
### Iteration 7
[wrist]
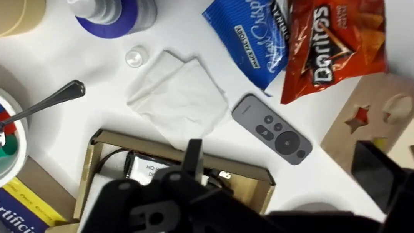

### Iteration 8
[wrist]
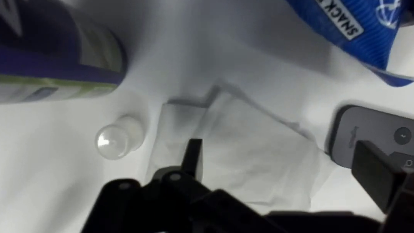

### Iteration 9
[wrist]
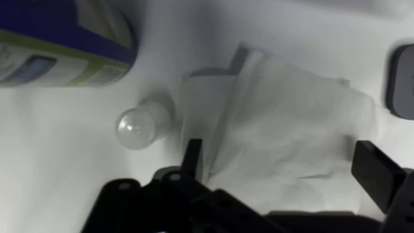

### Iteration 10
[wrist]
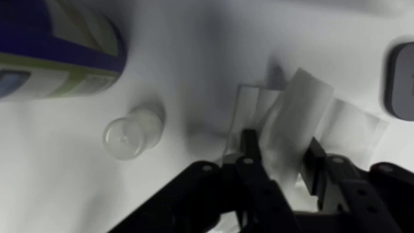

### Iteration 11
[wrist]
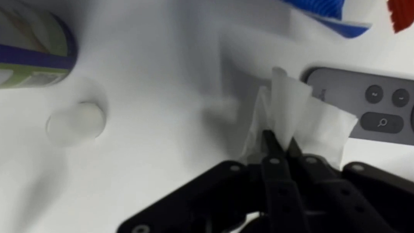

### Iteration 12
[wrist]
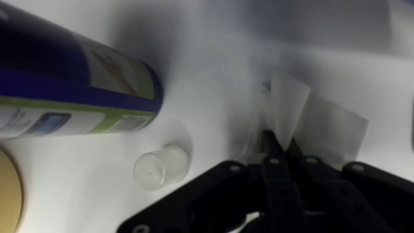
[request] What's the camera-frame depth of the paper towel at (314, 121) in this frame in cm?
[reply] 16.7 cm.
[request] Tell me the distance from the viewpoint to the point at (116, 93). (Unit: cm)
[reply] 14.2 cm.
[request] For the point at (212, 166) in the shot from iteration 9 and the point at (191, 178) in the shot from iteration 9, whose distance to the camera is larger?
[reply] The point at (212, 166) in the shot from iteration 9.
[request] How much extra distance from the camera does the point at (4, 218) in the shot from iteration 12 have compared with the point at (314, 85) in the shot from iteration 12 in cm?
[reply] 3.8 cm.
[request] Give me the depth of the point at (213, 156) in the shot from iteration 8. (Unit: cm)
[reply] 20.9 cm.
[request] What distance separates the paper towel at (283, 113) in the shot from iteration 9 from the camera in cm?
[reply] 17.6 cm.
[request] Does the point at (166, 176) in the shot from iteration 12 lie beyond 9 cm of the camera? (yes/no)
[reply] Yes.
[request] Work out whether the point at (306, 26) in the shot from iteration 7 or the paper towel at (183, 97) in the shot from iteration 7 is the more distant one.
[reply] The paper towel at (183, 97) in the shot from iteration 7.
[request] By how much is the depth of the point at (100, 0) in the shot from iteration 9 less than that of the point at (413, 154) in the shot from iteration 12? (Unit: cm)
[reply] 2.5 cm.
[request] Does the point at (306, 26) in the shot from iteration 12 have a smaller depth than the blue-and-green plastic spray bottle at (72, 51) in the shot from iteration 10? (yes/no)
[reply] No.
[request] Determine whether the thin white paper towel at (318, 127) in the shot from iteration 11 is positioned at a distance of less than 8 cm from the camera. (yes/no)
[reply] No.
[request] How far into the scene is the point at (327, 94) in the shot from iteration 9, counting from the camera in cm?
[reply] 17.2 cm.
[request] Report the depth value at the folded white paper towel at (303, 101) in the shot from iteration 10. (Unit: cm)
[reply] 15.2 cm.
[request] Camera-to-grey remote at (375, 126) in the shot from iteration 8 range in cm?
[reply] 20.0 cm.
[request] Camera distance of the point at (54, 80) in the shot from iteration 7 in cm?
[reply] 38.9 cm.
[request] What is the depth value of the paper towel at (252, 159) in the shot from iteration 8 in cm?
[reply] 20.8 cm.
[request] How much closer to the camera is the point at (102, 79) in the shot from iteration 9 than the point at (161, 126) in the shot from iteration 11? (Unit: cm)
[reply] 5.2 cm.
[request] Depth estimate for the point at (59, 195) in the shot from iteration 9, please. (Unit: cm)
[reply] 18.7 cm.
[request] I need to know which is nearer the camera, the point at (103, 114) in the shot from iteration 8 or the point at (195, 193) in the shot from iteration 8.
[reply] The point at (195, 193) in the shot from iteration 8.
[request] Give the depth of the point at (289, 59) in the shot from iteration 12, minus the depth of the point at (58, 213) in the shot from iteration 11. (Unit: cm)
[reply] -3.9 cm.
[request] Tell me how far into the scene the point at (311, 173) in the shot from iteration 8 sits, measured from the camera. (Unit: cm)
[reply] 20.9 cm.
